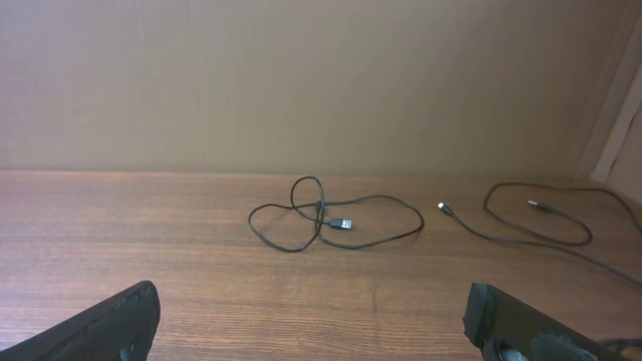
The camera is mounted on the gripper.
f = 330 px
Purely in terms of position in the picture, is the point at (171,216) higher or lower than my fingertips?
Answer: higher
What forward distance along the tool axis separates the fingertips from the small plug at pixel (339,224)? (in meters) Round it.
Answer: 0.33
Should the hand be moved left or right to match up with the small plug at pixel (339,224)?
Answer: right
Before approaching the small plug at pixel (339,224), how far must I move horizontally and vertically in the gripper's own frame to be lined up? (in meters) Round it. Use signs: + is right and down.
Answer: (0.03, 0.18)
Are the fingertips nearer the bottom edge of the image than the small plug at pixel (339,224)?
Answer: yes
